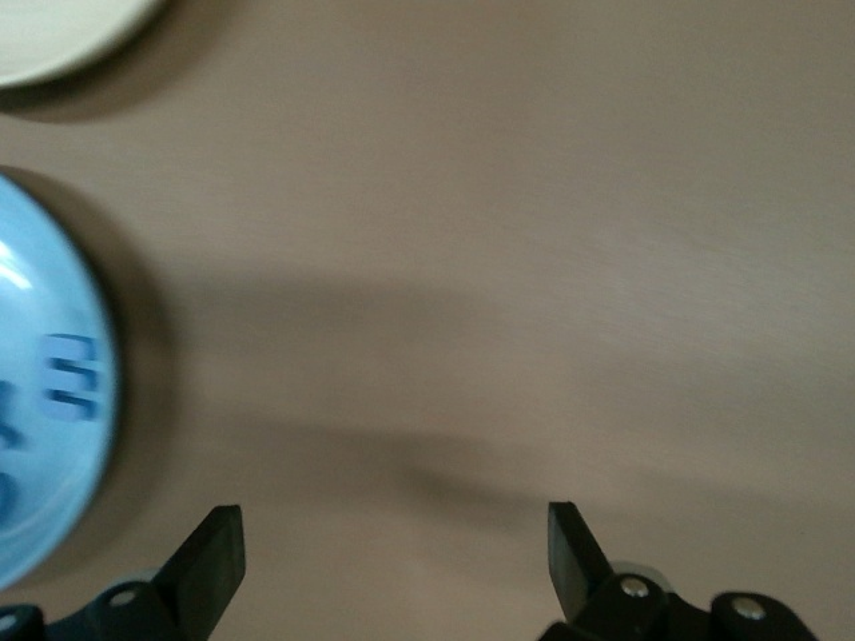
Input: right shift needed to reach the blue plate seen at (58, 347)? Reply YES or NO.
Output: NO
Input: In the gripper's own coordinates, how far up or down is the blue plate from its approach axis? Round it.
Output: Go 4 centimeters up.
